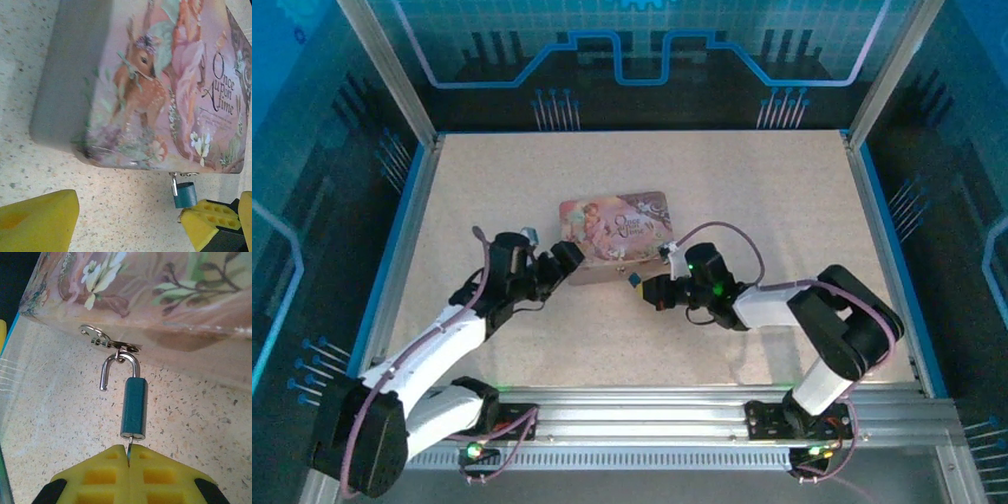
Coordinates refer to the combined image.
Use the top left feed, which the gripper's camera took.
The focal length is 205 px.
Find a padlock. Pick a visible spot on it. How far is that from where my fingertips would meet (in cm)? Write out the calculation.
Where the fingertips would meet: at (158, 200), depth ≈ 9.3 cm
Padlock: at (185, 193), depth ≈ 21.9 cm
Forward = object depth − fingertip depth = 21.9 − 9.3 = 12.6 cm
Right of the fingertips ≈ 3.1 cm
Down from the fingertips ≈ 3.9 cm
Distance = √(forward² + right² + down²) = √(12.6² + 3.1² + 3.9²) = 13.5 cm
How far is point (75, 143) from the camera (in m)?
0.105
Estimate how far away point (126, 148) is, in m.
0.119
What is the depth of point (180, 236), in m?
0.324
